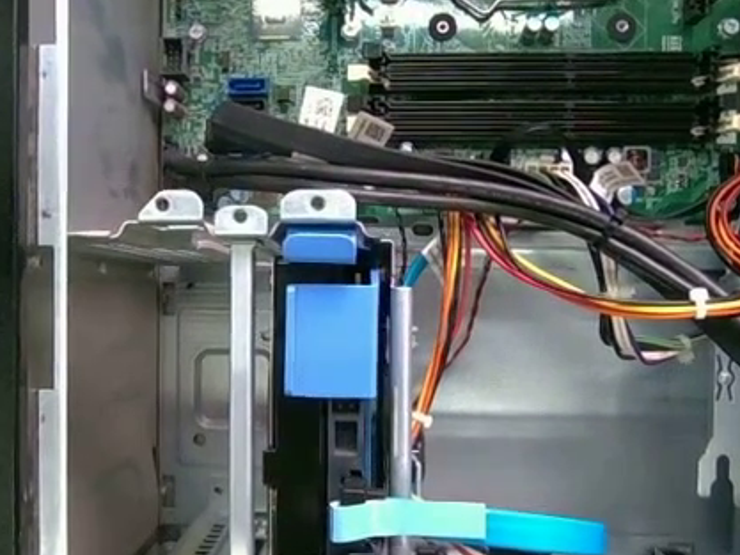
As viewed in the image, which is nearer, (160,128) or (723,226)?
(723,226)

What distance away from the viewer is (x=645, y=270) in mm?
237

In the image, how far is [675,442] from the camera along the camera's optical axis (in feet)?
1.04

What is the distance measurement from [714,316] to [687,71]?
0.416 ft

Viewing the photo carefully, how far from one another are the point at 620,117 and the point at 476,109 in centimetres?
5.8

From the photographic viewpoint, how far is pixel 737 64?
0.939 feet

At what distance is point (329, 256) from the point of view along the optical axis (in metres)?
0.16

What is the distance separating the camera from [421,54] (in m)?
0.30

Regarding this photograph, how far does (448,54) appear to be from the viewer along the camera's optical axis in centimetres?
29.9

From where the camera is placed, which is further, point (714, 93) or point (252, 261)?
point (714, 93)

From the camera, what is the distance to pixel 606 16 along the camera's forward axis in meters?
0.31

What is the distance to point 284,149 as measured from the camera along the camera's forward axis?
0.24 m

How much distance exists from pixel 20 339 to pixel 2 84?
0.178ft

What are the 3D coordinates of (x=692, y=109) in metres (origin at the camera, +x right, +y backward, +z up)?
(0.132, -0.300, 0.069)

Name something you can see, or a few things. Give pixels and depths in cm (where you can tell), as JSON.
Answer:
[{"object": "disk", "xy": [330, 410], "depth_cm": 16.4}, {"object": "light-blue data cable", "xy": [464, 529]}]

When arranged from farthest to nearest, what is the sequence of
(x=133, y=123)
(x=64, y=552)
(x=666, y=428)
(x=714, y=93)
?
1. (x=666, y=428)
2. (x=714, y=93)
3. (x=133, y=123)
4. (x=64, y=552)

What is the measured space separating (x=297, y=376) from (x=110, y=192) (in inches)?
4.56

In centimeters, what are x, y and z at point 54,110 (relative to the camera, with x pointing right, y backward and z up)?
(-6.9, -15.1, 3.7)
